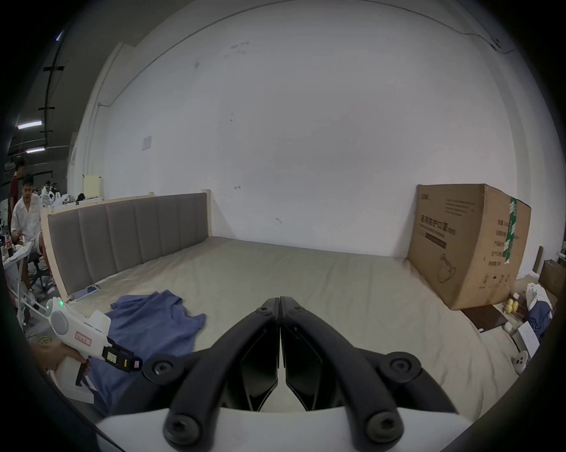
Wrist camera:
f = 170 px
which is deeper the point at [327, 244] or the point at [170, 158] the point at [170, 158]
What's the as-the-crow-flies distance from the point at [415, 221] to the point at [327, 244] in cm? 62.2 centimeters
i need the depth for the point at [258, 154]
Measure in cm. 109.3 centimeters
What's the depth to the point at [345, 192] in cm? 98.9 centimeters
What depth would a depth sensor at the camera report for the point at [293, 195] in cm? 108.7 centimeters
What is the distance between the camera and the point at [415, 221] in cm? 86.2 centimeters
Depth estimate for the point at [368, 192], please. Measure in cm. 95.0 centimeters
